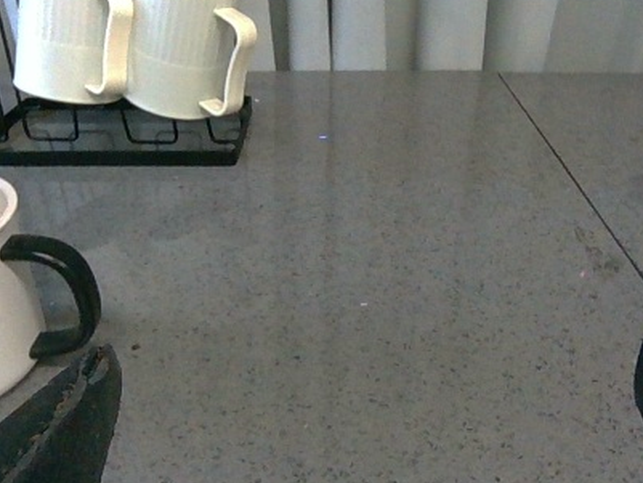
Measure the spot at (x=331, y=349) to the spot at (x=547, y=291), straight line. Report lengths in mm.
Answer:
approximately 137 mm
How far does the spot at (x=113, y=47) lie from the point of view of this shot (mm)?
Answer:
approximately 443 mm
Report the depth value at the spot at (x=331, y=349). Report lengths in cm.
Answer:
approximately 33.5 cm
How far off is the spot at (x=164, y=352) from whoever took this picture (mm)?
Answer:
approximately 332 mm
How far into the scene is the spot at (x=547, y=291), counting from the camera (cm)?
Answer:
approximately 37.7 cm
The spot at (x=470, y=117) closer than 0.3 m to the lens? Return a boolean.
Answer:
false
